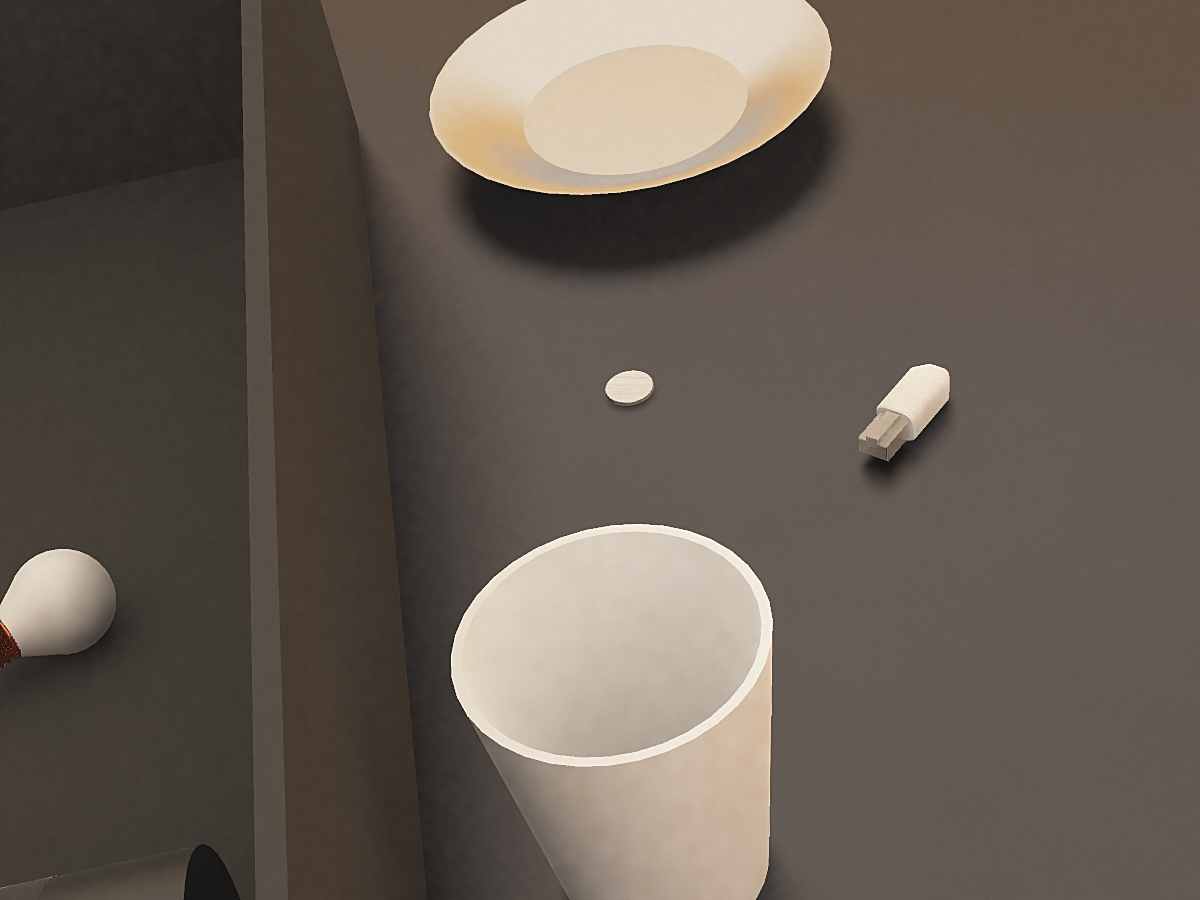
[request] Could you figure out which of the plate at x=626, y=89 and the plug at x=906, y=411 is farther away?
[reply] The plate.
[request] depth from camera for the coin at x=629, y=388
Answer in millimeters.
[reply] 825 millimetres.
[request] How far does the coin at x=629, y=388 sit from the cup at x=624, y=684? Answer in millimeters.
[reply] 191 millimetres.
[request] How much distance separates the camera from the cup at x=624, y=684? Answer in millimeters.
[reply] 658 millimetres.
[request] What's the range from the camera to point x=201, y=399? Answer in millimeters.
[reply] 863 millimetres.
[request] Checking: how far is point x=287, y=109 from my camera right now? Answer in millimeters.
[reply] 752 millimetres.
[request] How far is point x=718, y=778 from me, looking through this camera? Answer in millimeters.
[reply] 585 millimetres.
